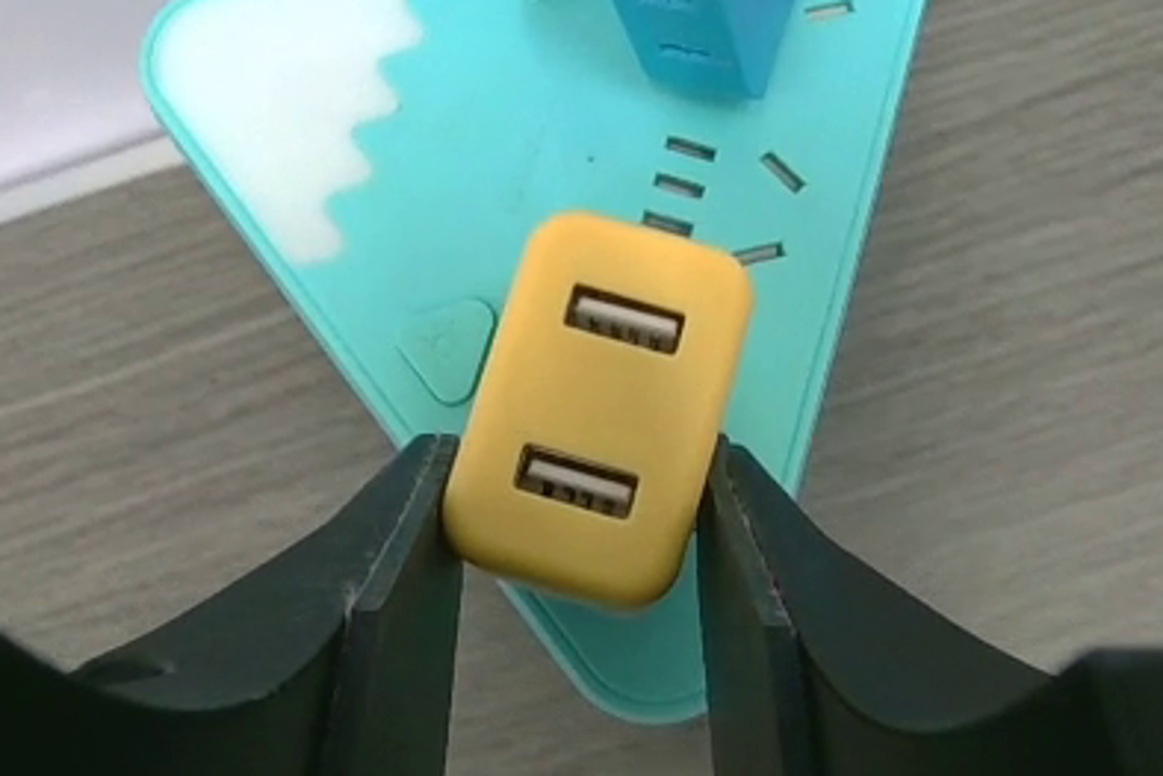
- For a person facing the camera, which one is on their right, the yellow plug or the teal socket?
= the teal socket
- From the camera's viewpoint, on which side of the yellow plug is the teal socket located: left or right?
= left
